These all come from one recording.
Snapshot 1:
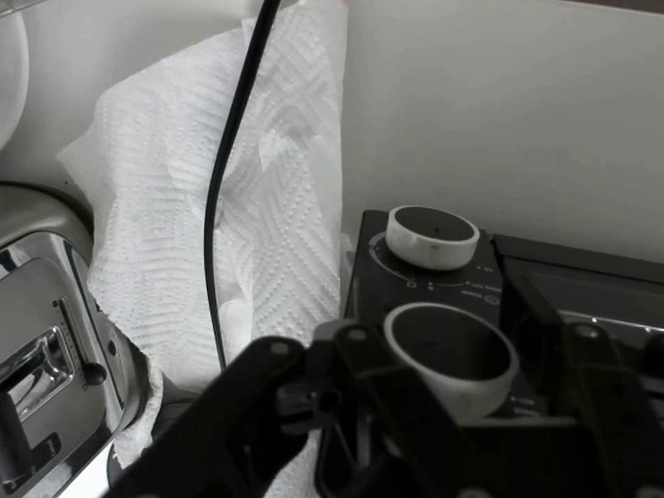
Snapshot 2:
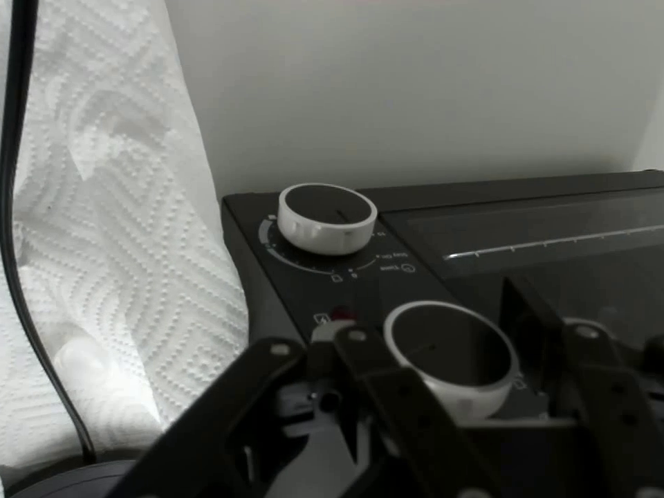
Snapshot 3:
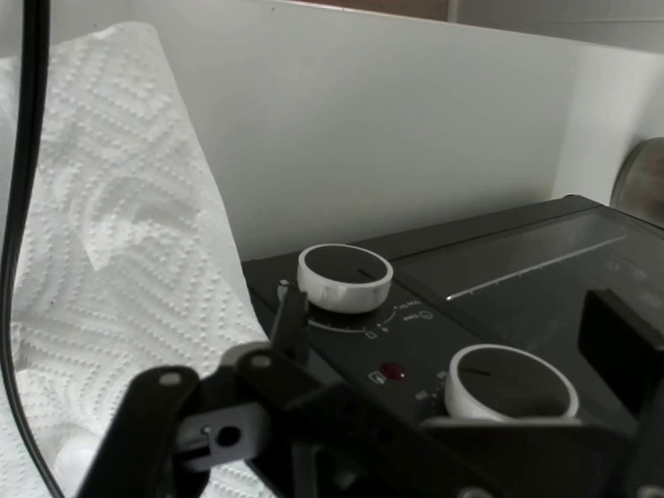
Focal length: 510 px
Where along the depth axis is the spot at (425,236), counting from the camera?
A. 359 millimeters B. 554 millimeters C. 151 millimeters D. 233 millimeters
A
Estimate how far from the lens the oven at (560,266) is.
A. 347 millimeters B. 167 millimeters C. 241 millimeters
A
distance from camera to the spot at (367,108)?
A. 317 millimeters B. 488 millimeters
A
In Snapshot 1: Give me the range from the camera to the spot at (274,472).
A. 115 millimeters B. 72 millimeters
A
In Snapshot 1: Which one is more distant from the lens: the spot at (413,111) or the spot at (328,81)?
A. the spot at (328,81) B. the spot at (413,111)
B
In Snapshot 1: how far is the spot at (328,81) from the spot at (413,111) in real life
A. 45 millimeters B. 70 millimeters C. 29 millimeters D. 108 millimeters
B
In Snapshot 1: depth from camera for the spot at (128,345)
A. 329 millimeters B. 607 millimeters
A
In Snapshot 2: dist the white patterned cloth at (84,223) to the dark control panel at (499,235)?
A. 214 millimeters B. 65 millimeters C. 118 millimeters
A
